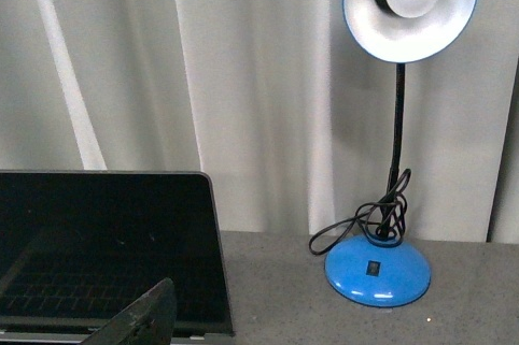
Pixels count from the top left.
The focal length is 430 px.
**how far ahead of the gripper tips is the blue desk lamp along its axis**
0.334 m

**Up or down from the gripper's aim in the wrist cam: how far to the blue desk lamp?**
up by 0.030 m

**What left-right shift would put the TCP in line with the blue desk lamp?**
right by 0.080 m

